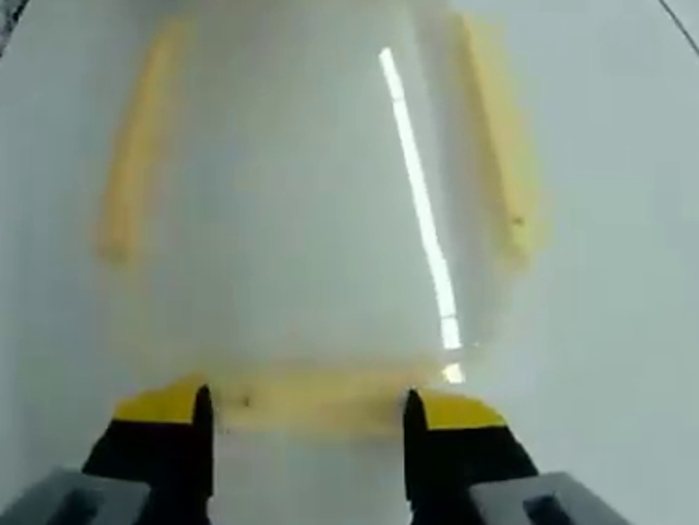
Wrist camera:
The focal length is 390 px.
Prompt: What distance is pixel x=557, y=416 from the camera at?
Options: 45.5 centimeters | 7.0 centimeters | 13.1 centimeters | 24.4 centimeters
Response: 13.1 centimeters

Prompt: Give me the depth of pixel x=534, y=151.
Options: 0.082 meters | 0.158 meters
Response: 0.158 meters

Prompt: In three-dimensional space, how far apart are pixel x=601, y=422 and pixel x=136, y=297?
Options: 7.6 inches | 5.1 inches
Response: 7.6 inches

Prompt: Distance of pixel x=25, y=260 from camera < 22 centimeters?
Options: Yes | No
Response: Yes

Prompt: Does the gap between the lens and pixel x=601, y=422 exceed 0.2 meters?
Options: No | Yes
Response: No

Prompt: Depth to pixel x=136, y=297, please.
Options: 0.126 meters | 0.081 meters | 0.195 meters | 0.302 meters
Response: 0.126 meters

